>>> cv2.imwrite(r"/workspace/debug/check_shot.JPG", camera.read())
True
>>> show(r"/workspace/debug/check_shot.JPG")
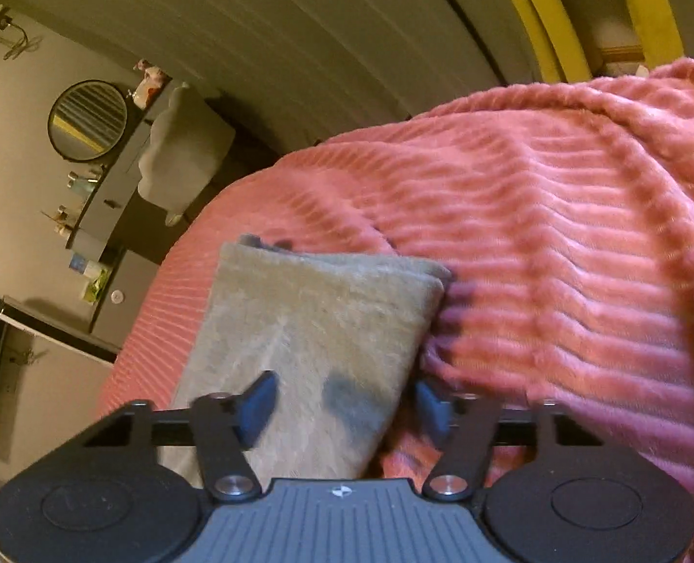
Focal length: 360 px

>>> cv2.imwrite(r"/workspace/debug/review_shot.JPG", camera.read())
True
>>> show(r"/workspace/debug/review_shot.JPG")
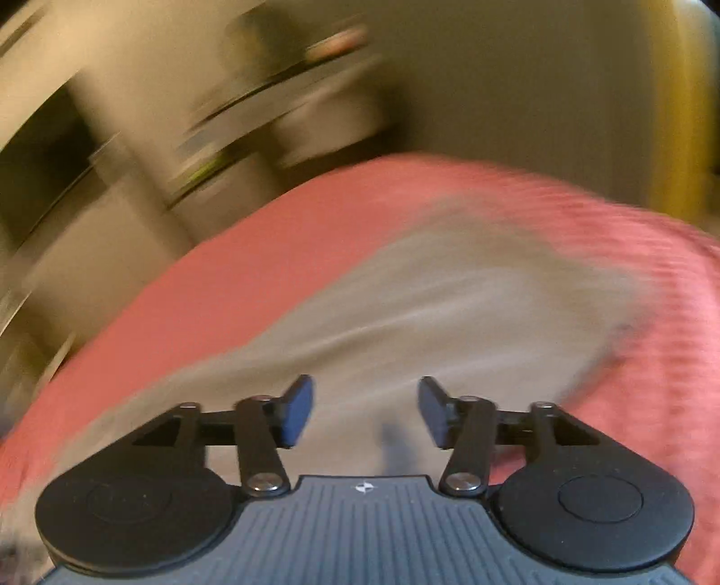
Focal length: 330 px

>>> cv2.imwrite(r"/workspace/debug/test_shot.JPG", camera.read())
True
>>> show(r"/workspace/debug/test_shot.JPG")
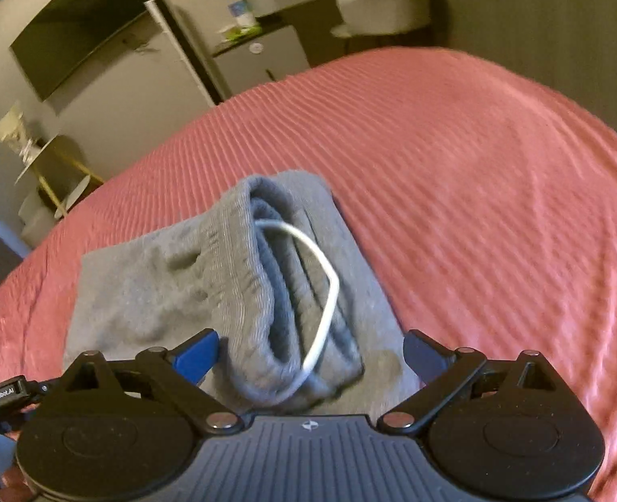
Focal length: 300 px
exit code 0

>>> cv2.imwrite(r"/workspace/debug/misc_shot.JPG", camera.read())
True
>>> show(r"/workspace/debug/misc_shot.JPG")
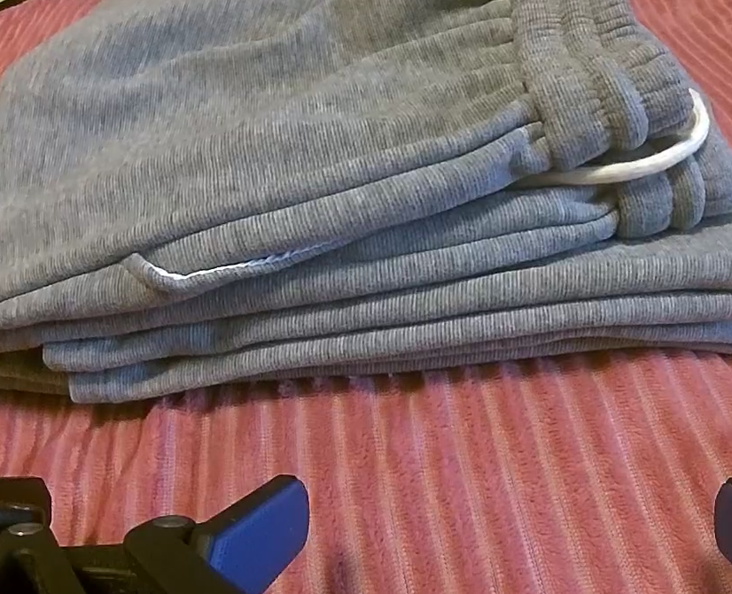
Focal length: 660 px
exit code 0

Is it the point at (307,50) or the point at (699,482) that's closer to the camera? It's the point at (699,482).
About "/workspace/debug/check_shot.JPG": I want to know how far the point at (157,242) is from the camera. It's roughly 1.49 m from the lens.
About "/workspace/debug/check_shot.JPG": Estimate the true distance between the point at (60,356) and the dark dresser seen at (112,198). My estimate is 0.98 m.
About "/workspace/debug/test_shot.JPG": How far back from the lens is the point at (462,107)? The point at (462,107) sits about 0.32 m away.
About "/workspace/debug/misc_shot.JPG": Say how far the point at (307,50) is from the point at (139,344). I'd say 0.15 m.
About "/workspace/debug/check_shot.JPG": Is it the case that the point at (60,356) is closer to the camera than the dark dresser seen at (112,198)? no
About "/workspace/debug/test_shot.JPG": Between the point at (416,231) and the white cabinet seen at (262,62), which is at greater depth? the white cabinet seen at (262,62)
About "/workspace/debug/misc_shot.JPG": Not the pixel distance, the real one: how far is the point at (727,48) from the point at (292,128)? ~0.36 m
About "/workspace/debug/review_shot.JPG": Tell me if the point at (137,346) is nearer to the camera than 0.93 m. yes
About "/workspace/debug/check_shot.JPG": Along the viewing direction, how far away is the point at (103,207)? It's about 1.27 m away.
